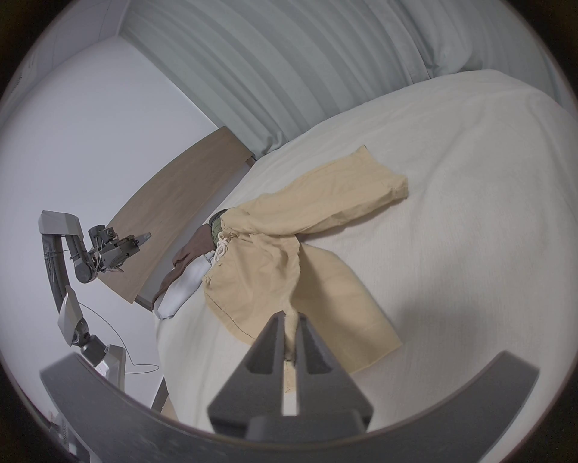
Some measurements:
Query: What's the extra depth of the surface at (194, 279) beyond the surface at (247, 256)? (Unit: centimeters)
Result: Subtracting the depth of the surface at (247, 256) from that of the surface at (194, 279) gives 11.0 cm.
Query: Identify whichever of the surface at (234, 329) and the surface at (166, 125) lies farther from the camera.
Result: Given the surface at (234, 329) and the surface at (166, 125), the farther one from the lens is the surface at (166, 125).
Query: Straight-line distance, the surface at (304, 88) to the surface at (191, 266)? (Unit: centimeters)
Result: From the surface at (304, 88) to the surface at (191, 266) it is 121.4 cm.
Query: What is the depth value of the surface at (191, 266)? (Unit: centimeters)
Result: The distance between the lens and the surface at (191, 266) is 45.9 cm.
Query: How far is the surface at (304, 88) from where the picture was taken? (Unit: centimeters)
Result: The distance from the camera to the surface at (304, 88) is 81.8 cm.
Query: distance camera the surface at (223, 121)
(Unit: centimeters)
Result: The camera sees the surface at (223, 121) at a depth of 113.4 cm.
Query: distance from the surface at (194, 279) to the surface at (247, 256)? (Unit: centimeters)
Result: Between the surface at (194, 279) and the surface at (247, 256), the distance is 25.0 cm.
